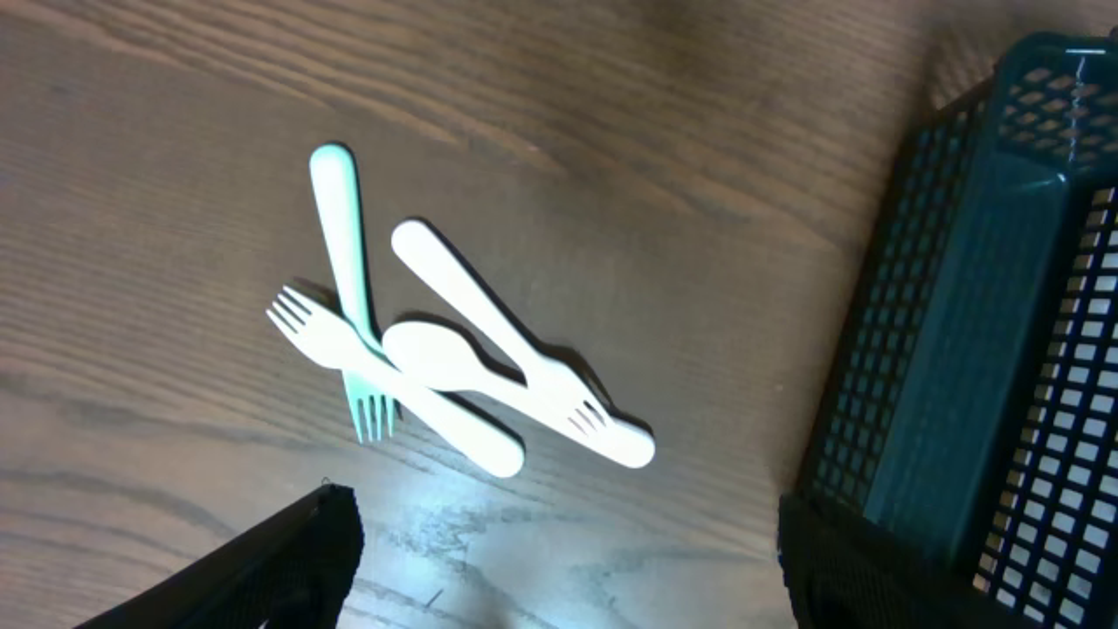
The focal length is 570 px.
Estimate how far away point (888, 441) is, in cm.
24.1
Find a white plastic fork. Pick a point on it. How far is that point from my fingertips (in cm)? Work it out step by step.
Where the fingertips would meet: pixel (557, 516), depth: about 9.5 cm
White plastic fork: pixel (556, 387), depth: about 30.3 cm
Ahead = object depth - fingertip depth = 30.3 - 9.5 = 20.8 cm
Right of the fingertips: about -0.3 cm
Down from the fingertips: about 0.4 cm
Distance = sqrt(ahead^2 + right^2 + down^2) = sqrt(20.8^2 + (-0.3)^2 + 0.4^2) = 20.8 cm
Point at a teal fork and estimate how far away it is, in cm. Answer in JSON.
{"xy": [332, 159], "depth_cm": 30.2}
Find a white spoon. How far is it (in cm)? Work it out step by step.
Position in the image: (428, 350)
Opposite edges: (386, 331), (649, 462)
Size in the image = sqrt((649 - 386)^2 + (462 - 331)^2) = 294 px
Actual size: about 16.1 cm
Depth = focal length * actual size / size in the image = 570 * 16.1 / 294 = 31.2 cm
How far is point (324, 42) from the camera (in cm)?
30.8
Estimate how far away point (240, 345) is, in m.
0.312
